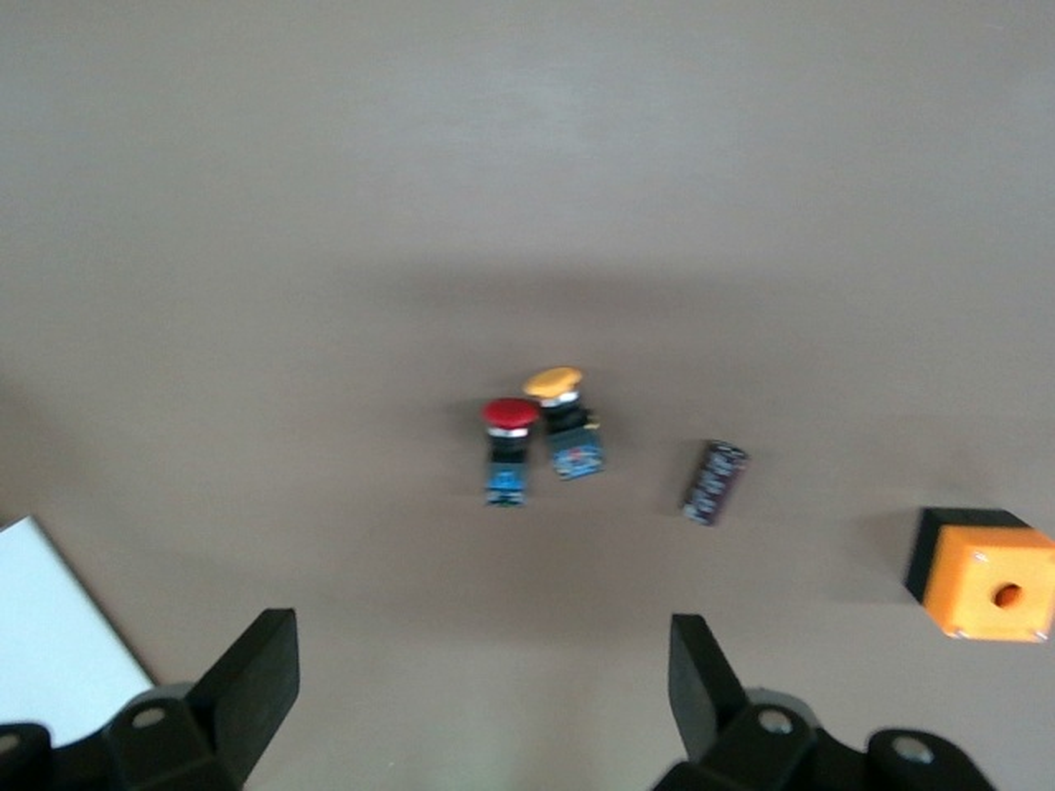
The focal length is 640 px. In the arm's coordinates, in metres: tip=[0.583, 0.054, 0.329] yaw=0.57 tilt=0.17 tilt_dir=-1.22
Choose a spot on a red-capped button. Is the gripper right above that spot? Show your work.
Red-capped button: pixel (506, 412)
Where the gripper would land: (528, 355)
Gap right in the picture ~ -0.015 m
Gap up in the picture ~ -0.037 m
Picture right, in the arm's axes = (cos(yaw), sin(yaw)) = (cos(0.57), sin(0.57)) = (0.842, 0.540)
Picture up, in the arm's axes = (-sin(yaw), cos(yaw)) = (-0.540, 0.842)
Move = gap right * picture right + gap up * picture up = -0.015 * (0.842, 0.540) + (-0.037) * (-0.540, 0.842) = (0.007, -0.039) m
Target = tip + move = (0.583, 0.054) + (0.007, -0.039) = (0.590, 0.015) m
Length of the move = sqrt(0.007**2 + (-0.039)**2) = 0.040 m
Lined up (within 0.02 m)? 0.040 >= 0.02, so no
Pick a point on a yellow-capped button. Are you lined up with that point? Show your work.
Yellow-capped button: pixel (551, 383)
Where the gripper would land: (528, 355)
Gap right in the picture ~ 0.017 m
Gap up in the picture ~ -0.016 m
Picture right, in the arm's axes = (cos(yaw), sin(yaw)) = (cos(0.57), sin(0.57)) = (0.842, 0.540)
Picture up, in the arm's axes = (-sin(yaw), cos(yaw)) = (-0.540, 0.842)
Move = gap right * picture right + gap up * picture up = 0.017 * (0.842, 0.540) + (-0.016) * (-0.540, 0.842) = (0.023, -0.004) m
Target = tip + move = (0.583, 0.054) + (0.023, -0.004) = (0.606, 0.050) m
Length of the move = sqrt(0.023**2 + (-0.004)**2) = 0.023 m
Lined up (within 0.02 m)? 0.023 >= 0.02, so no
